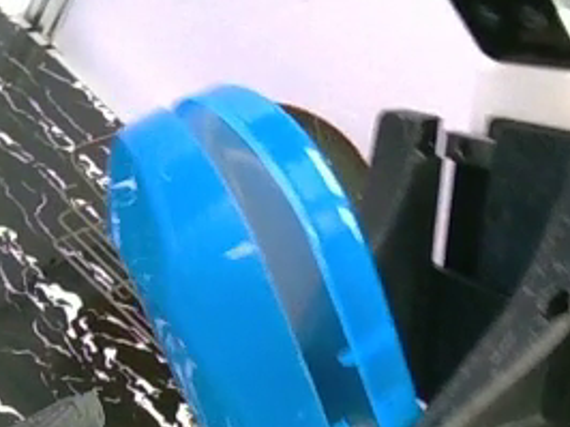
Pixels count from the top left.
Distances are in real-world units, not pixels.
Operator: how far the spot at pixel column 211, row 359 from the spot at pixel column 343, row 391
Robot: 33 mm
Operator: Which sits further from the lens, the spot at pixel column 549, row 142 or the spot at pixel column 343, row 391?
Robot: the spot at pixel column 549, row 142
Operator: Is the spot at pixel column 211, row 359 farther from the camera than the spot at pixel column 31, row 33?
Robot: no
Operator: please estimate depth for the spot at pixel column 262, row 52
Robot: 948 mm
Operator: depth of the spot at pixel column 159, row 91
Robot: 1021 mm
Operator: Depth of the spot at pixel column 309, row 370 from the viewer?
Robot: 183 mm
